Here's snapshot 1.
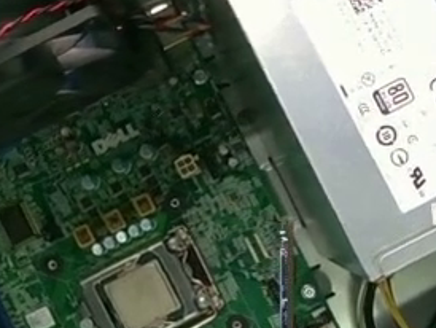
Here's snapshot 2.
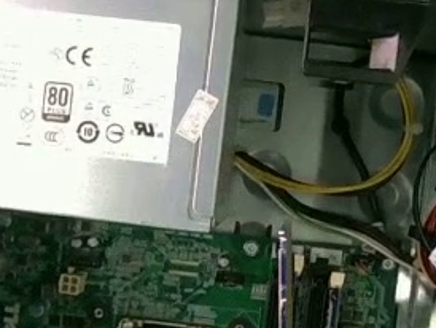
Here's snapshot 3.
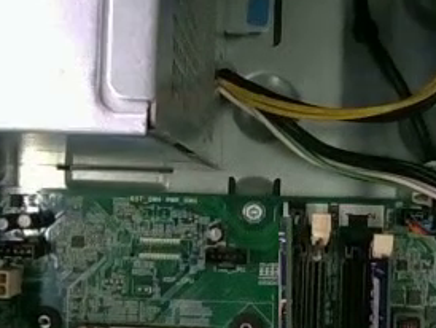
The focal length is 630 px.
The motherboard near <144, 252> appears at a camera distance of 23 cm.
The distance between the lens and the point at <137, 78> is 9 cm.
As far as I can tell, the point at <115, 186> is 24 cm from the camera.
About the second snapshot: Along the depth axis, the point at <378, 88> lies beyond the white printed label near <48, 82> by 14 cm.
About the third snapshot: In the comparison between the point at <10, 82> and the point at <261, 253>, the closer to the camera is the point at <10, 82>.
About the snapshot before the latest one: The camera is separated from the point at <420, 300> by 33 cm.
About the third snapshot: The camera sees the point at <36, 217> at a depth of 24 cm.
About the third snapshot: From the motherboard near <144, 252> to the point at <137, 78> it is 15 cm.
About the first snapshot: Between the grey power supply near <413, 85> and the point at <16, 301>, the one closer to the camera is the grey power supply near <413, 85>.
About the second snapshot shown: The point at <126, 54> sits 20 cm from the camera.
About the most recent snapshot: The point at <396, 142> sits 24 cm from the camera.
